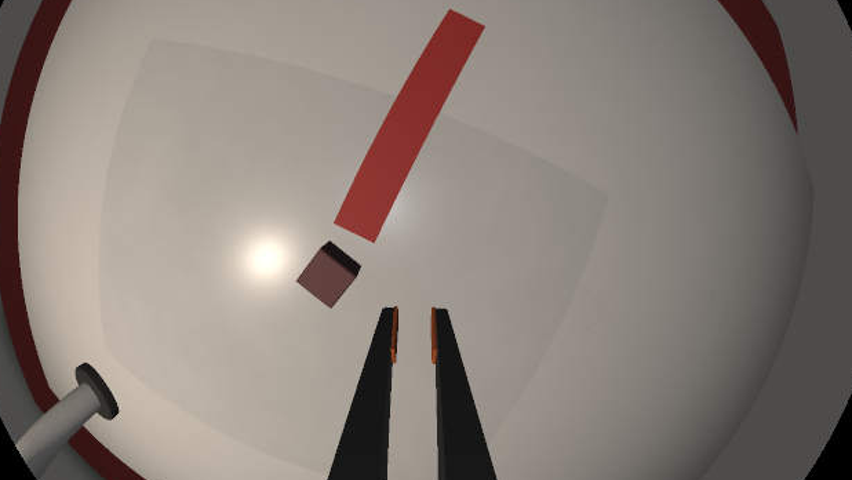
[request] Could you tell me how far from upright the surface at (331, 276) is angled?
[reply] Roughly 90 deg.
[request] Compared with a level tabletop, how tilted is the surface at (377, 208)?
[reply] Roughly 0 deg.
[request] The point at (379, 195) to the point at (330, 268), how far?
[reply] Roughly 2 inches.
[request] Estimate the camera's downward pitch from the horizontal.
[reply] Roughly 79 deg.
